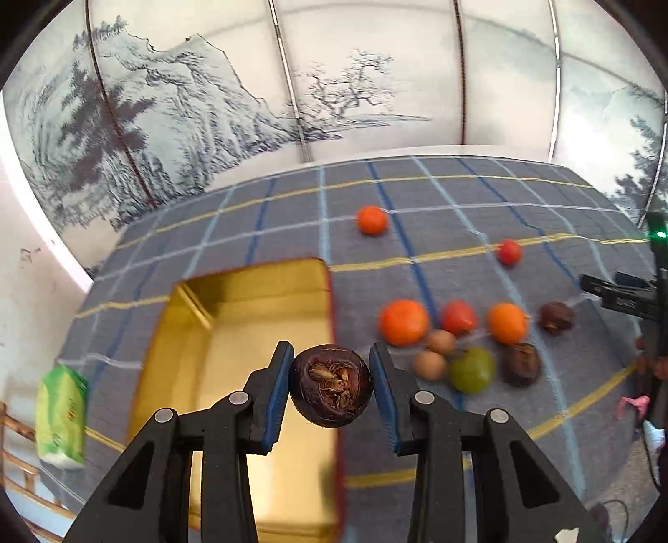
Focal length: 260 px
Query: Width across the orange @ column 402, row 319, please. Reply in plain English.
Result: It measures about 0.043 meters.
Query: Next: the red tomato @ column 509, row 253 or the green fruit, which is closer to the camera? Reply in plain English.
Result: The green fruit is nearer.
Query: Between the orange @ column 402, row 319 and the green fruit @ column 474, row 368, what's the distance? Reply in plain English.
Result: Somewhere around 0.071 meters.
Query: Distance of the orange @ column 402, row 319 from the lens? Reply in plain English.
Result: It's 0.202 meters away.
